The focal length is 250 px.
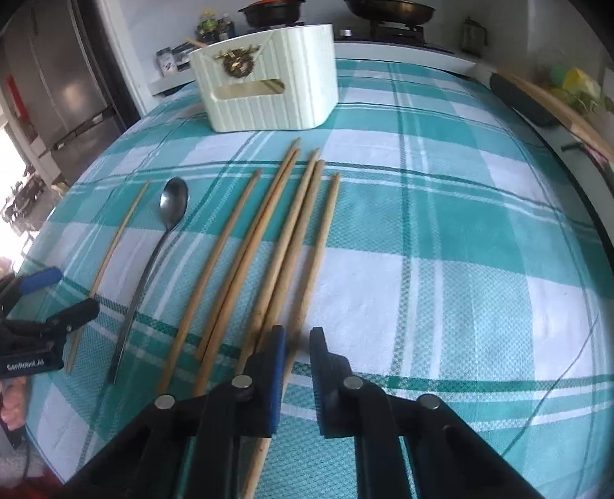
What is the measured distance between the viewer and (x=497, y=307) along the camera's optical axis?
0.398 ft

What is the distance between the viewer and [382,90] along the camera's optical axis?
354 millimetres

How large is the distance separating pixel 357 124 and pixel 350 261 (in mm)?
196

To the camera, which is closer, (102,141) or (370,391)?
(370,391)

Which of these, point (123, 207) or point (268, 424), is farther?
point (123, 207)

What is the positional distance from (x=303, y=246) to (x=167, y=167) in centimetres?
22.2

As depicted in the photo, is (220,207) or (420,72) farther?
(420,72)

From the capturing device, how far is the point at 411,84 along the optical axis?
38.3 cm

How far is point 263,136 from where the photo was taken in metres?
0.273

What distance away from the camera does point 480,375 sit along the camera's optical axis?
3.93 inches

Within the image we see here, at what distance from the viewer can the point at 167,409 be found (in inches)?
2.21

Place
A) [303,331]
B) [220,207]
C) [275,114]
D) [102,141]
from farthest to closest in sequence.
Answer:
[102,141]
[275,114]
[220,207]
[303,331]

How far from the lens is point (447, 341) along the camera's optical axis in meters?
0.116

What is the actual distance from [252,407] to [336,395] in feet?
0.090

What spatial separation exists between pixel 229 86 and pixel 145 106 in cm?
69.1

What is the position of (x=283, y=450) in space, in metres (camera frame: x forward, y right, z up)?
(0.092, -0.010, -0.095)

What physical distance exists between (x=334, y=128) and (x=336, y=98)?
8.5 cm

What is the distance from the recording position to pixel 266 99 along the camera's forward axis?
246 mm

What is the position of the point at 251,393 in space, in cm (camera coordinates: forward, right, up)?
(6.9, -1.7, -4.5)

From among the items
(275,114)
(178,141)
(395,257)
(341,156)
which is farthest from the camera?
(178,141)

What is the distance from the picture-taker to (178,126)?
36.1 centimetres

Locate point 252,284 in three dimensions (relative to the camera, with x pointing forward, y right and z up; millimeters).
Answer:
(152, -34, -21)

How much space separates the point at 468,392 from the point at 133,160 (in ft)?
1.551
